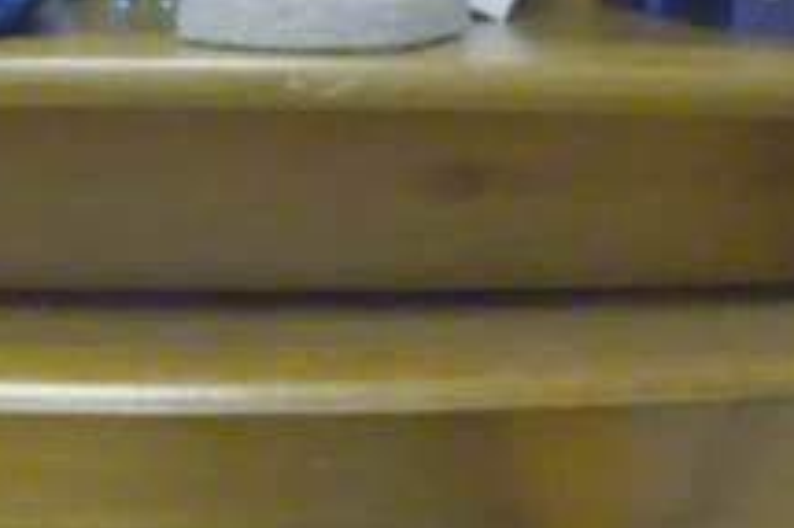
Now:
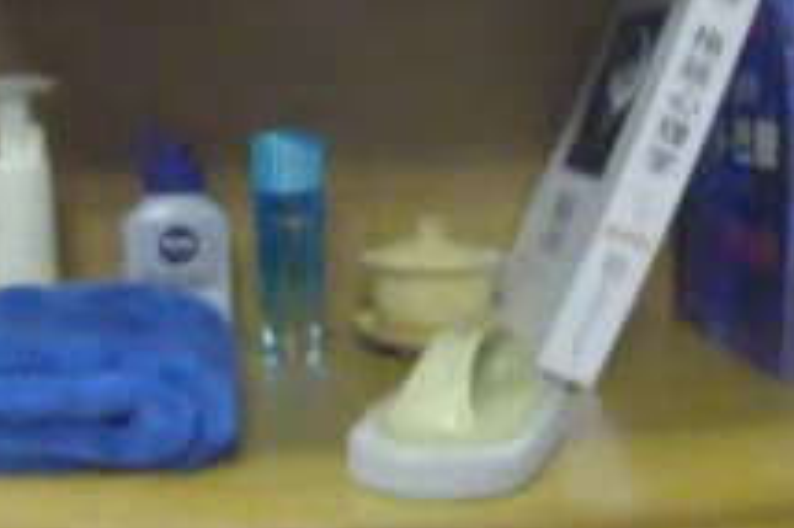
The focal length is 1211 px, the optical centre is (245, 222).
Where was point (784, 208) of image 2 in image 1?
out of view
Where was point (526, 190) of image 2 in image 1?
out of view
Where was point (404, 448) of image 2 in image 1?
out of view
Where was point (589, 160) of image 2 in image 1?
out of view
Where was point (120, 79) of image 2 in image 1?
out of view
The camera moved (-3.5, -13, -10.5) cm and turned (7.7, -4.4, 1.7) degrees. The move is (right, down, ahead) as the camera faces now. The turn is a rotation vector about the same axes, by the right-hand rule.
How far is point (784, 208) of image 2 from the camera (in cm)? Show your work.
Same point in image 1: out of view, so can't triangulate
Depth by eye ≈ 57.7 cm
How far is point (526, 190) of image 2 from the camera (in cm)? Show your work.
Same point in image 1: out of view, so can't triangulate
Depth by eye ≈ 76.3 cm
